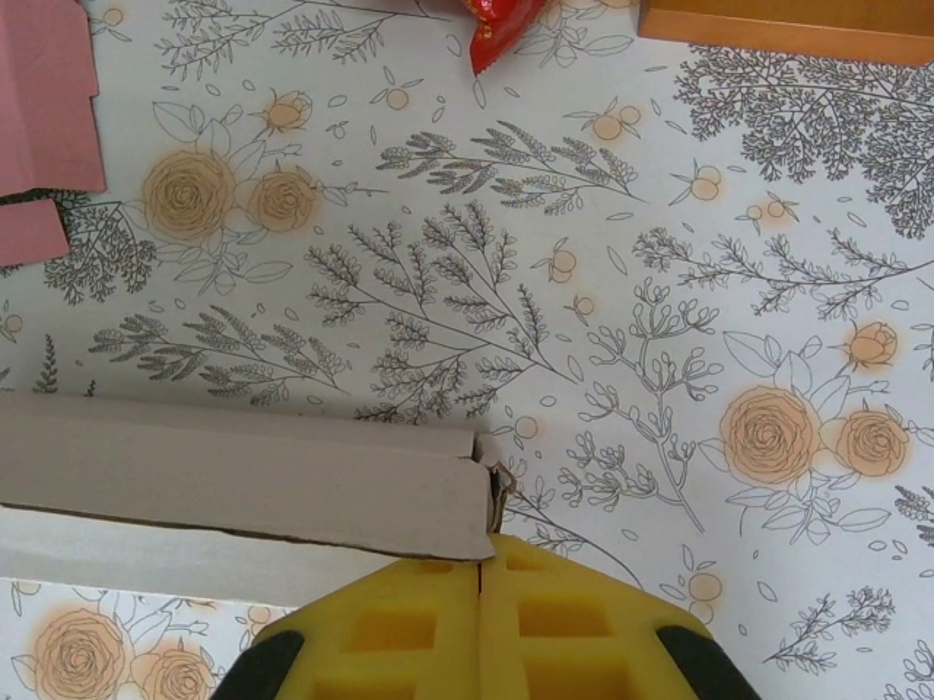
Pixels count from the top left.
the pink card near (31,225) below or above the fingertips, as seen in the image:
above
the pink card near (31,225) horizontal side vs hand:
left
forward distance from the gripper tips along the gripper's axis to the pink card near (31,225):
167 mm
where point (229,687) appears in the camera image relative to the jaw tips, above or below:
below
